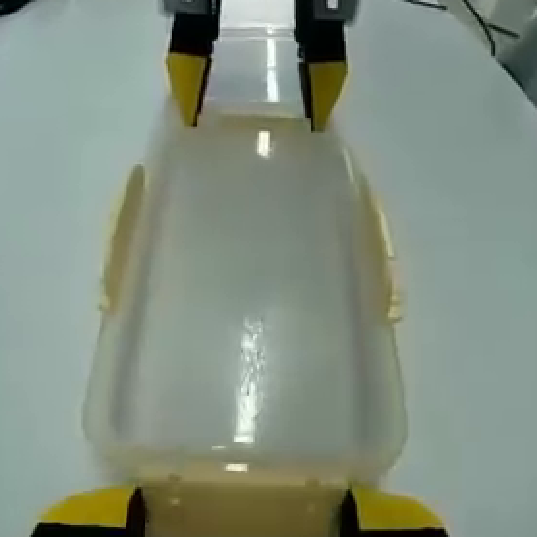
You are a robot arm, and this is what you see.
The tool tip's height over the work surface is 0.8 inches.
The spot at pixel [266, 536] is 1.0 inches above the work surface.
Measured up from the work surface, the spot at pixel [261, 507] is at 1.1 inches.
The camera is 6.1 inches above the work surface.
